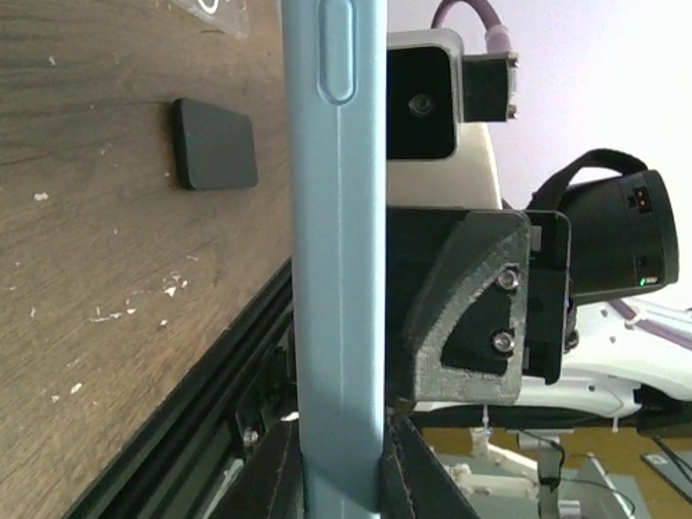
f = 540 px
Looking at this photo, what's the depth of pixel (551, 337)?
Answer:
204 mm from the camera.
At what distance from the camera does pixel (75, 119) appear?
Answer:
The camera is 307 mm from pixel (75, 119).
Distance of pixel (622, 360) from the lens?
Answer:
Its depth is about 385 mm.
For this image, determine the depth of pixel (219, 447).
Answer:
I'd estimate 441 mm.
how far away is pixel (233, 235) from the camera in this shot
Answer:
Depth: 502 mm.
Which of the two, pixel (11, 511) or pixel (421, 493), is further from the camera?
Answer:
Pixel (11, 511), it's more distant.
